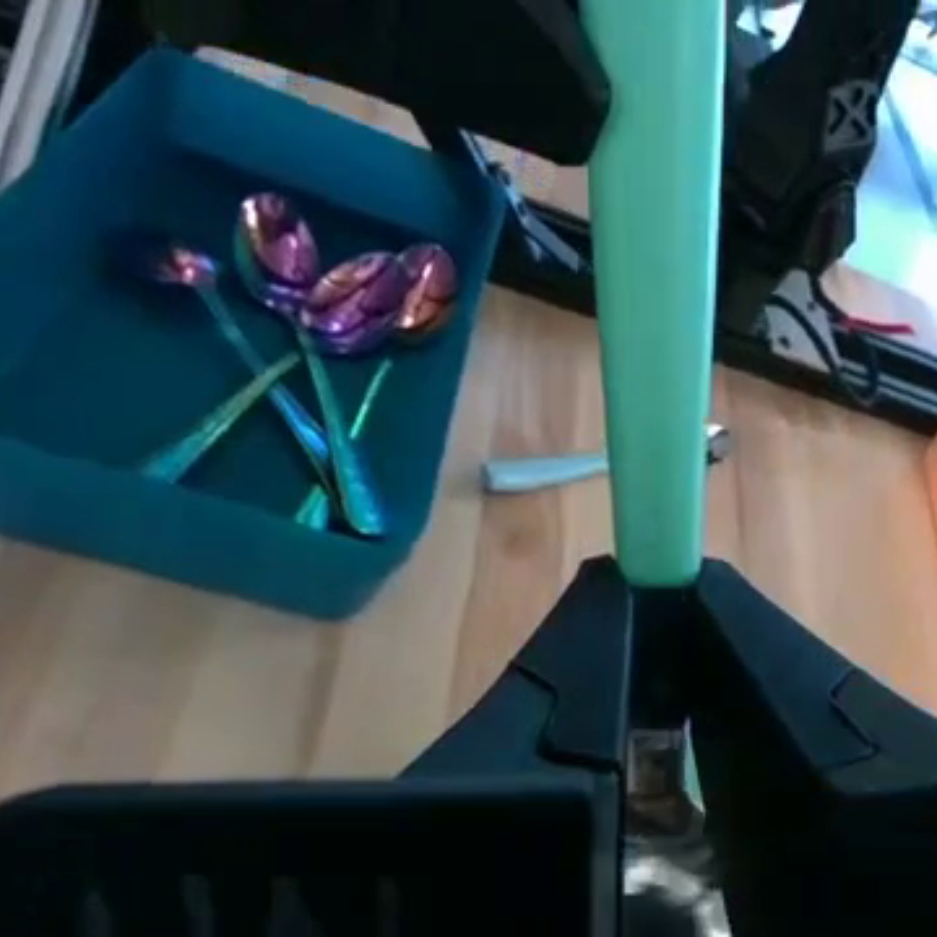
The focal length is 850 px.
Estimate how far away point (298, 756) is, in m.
0.293
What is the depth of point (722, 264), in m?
0.519
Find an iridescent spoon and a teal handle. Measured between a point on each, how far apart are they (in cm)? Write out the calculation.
Iridescent spoon: pixel (277, 258), depth ≈ 41.0 cm
Teal handle: pixel (659, 277), depth ≈ 9.2 cm
Gap across the image ≈ 18.1 cm
Depth gap = 41.0 − 9.2 = 31.8 cm
Distance = √(gap across the image² + depth gap²) = √(18.1² + 31.8²) = 36.6 cm
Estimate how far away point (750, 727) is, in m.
0.072
